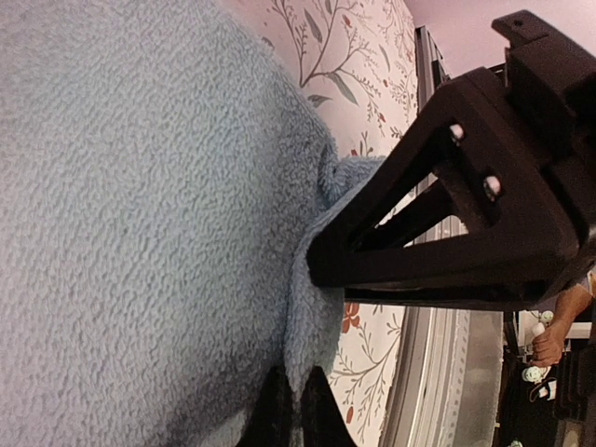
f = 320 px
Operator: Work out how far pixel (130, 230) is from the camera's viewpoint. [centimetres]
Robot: I'd say 6.2 cm.
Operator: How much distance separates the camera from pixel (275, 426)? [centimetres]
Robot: Close to 6.3 cm.
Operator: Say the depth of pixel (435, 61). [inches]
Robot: Estimated at 15.8 in.
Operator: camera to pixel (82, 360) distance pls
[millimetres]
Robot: 50 mm or so.
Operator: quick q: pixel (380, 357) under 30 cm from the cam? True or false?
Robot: true
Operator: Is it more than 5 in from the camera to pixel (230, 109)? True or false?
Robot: false
